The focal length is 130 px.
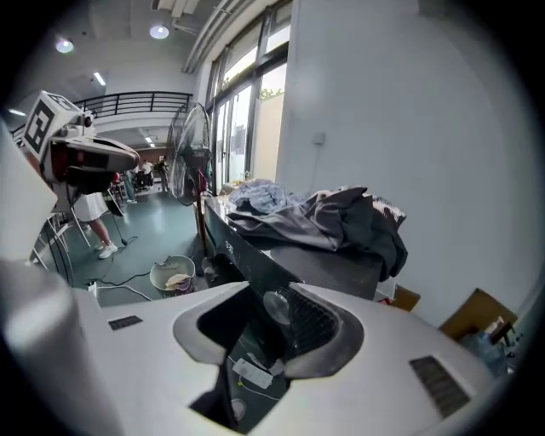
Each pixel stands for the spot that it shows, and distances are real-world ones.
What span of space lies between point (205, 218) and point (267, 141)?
1470 mm

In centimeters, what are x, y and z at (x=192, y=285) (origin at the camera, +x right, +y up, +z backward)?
(-55.4, -47.0, -76.8)

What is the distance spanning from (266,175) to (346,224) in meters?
1.59

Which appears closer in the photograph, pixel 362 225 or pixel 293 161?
pixel 362 225

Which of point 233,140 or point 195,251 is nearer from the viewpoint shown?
point 195,251

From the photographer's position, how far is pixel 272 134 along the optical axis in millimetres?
1442

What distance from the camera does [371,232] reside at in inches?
8.44

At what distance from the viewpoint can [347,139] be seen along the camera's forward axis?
0.64 meters

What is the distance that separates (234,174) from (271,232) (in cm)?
229.3

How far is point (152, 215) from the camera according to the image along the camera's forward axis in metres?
2.06

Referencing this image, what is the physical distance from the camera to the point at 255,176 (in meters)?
1.88

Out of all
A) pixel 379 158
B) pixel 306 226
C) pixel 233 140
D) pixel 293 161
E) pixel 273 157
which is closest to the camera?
pixel 306 226

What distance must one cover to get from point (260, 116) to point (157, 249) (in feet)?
7.38

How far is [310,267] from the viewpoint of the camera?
18.3 centimetres

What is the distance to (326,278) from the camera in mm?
163

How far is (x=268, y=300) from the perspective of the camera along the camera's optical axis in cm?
19.2

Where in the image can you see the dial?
[277, 306]

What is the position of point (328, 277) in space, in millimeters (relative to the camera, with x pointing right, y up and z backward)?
(81, -82, -165)

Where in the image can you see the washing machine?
(255, 255)
